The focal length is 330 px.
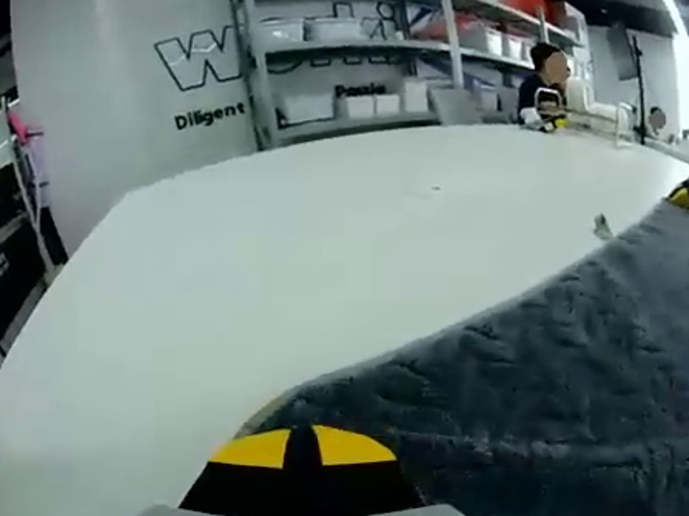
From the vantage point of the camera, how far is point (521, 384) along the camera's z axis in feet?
0.393

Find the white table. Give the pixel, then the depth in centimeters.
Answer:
[309, 254], 26.2 centimeters

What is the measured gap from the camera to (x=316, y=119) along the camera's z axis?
7.519 feet

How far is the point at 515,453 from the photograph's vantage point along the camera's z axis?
9.4 cm

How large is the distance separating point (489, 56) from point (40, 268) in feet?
13.544

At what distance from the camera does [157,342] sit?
0.581 feet

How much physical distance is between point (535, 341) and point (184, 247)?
321 mm

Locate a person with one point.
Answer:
(546,82)

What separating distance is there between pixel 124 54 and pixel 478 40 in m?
3.060

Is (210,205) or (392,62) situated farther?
(392,62)

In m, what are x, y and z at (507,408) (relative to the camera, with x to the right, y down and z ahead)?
(0.069, 0.059, 0.112)

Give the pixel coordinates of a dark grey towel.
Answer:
(586,410)

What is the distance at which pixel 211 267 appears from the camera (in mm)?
262

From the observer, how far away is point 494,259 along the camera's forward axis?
0.743 ft

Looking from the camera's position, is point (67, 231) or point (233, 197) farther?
point (67, 231)

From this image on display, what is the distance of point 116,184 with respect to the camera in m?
1.966

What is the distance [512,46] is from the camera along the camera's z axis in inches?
97.16

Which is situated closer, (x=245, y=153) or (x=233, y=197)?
(x=233, y=197)

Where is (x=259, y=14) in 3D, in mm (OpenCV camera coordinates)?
(-584, -1997, 2041)

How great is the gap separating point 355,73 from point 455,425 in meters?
3.010
